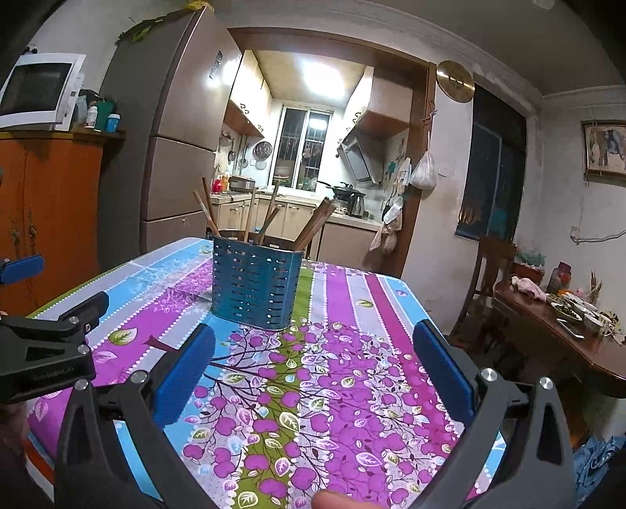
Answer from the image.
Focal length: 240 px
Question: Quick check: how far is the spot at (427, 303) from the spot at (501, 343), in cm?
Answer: I get 83.6 cm.

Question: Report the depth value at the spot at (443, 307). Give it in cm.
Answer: The depth is 170.5 cm.

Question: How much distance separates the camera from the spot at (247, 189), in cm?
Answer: The camera is 295.2 cm from the spot at (247, 189).

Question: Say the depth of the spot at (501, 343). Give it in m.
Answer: That's 1.474 m.

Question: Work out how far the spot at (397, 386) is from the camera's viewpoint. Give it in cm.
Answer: I'd say 29.9 cm.

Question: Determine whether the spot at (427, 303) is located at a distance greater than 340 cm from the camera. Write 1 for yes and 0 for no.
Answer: 0

